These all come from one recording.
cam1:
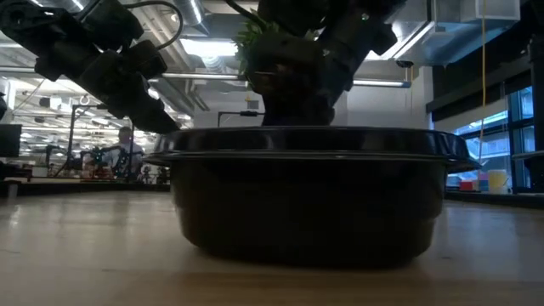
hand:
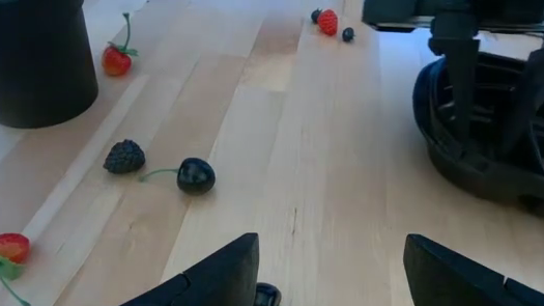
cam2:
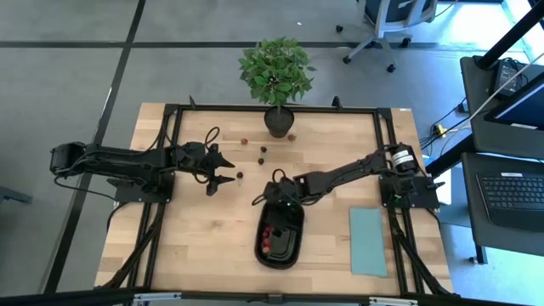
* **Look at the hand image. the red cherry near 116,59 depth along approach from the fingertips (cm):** 22
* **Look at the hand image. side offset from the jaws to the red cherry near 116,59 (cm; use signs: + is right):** -18
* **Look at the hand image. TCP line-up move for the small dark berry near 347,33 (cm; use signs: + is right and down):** [4, -9]
